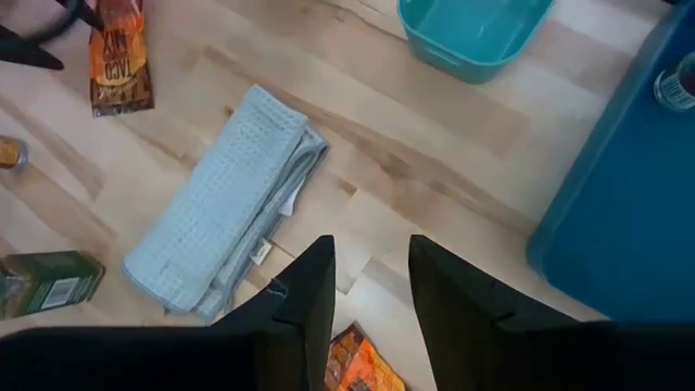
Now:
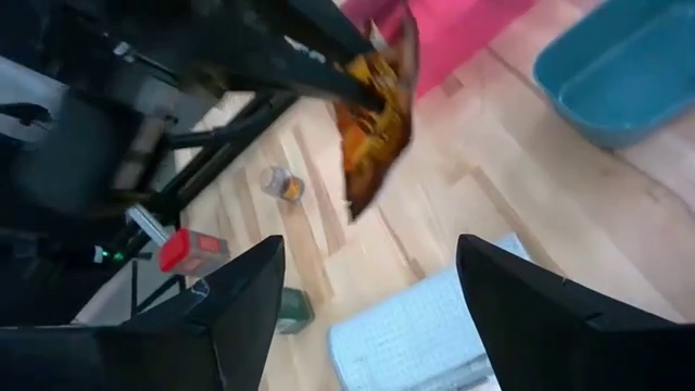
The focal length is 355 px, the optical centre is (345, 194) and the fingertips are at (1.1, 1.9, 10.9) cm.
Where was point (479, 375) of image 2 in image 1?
[275, 214]
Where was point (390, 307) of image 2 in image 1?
[177, 206]
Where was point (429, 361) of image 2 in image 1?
[228, 225]
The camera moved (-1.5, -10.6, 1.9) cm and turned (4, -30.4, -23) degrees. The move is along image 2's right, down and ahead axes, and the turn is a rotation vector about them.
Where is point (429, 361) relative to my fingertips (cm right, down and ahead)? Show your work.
Same point in image 1: (228, 225)
Lens distortion: small
Corrected for the turn = (228, 225) rotated by (-4, 30.4, 23) degrees = (409, 239)
Parallax in y = 239 - 361 = -122 px
Pixels from centre = 239 - 194 = 45 px
Depth = (focal length * move down - pixels from centre * move ahead) / parallax = (355 * (-10.6) - 45 * 1.9) / (-122) = (-3763 - 85.5) / (-122) = -3848.5 / (-122) = 31.5 cm
Right of the camera = (x - centre x) * depth / focal length = (429 - 345) * 31.5 / 355 = 7.5 cm
Down from the camera = (y - centre y) * depth / focal length = (361 - 194) * 31.5 / 355 = 14.8 cm
From the fingertips = (right, down, depth) - fingertips = (7.5, 14.8, 31.5) - (1.1, 1.9, 10.9) = (6.4, 12.9, 20.6) cm
Between the fingers? no
